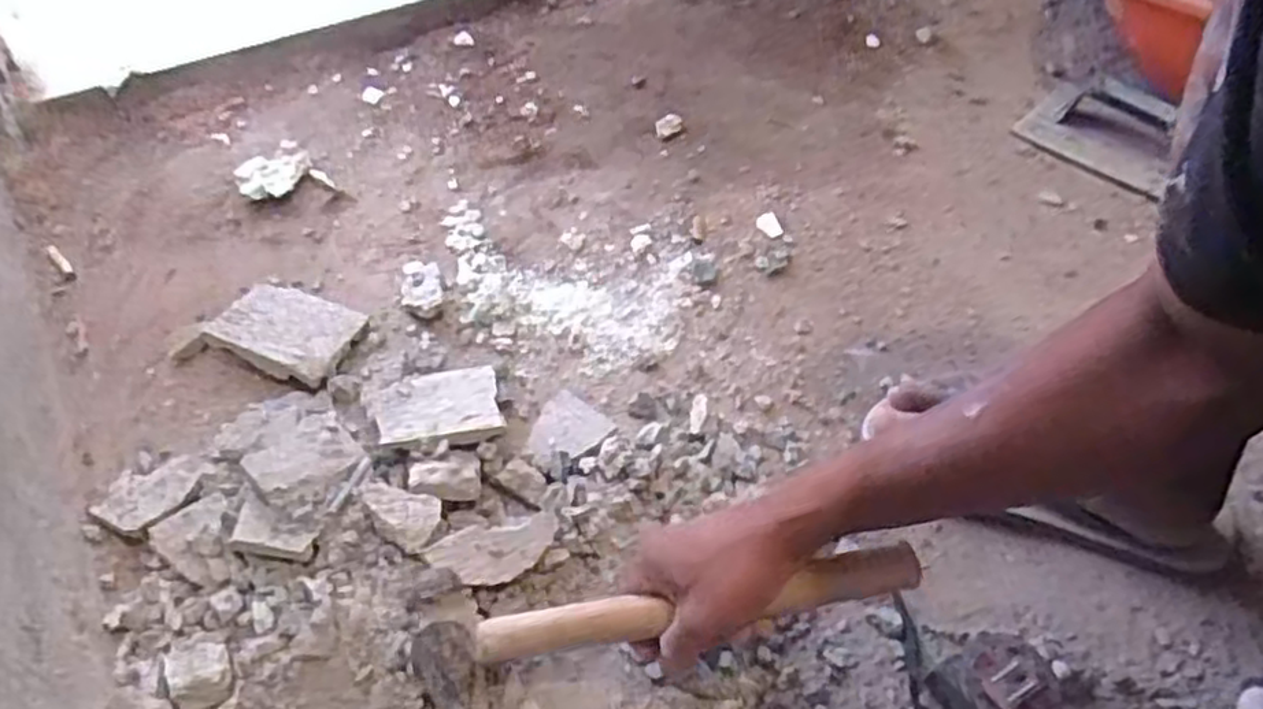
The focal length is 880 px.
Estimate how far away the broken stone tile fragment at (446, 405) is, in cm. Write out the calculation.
Endpoints: (371, 414), (497, 393)
Real size ≈ 9.7 cm
Size in the image = sqrt((497 - 371)^2 + (414 - 393)^2) = 128 px
Distance from the camera = focal length * real size / size in the image = 880 * 9.7 / 128 = 66.7 cm
